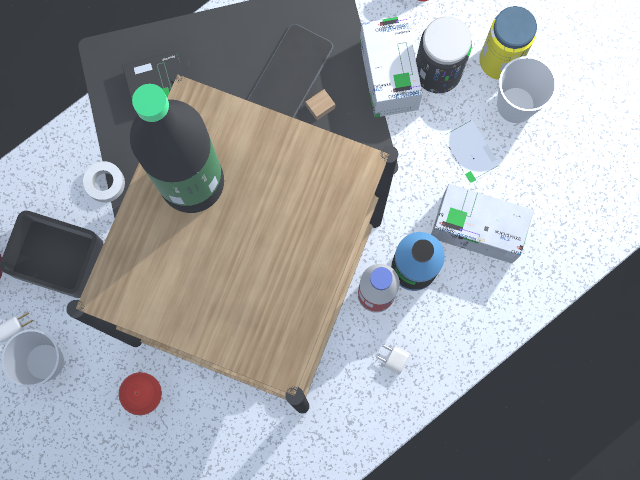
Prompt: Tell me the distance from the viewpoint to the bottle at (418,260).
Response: approx. 1.46 meters

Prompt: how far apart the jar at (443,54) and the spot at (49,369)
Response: approx. 0.74 meters

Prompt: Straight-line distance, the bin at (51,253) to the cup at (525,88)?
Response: approx. 0.77 meters

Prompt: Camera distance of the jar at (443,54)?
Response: approx. 1.53 meters

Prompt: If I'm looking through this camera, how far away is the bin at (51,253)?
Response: approx. 1.62 meters

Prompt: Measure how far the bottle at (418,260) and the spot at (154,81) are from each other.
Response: approx. 0.50 meters

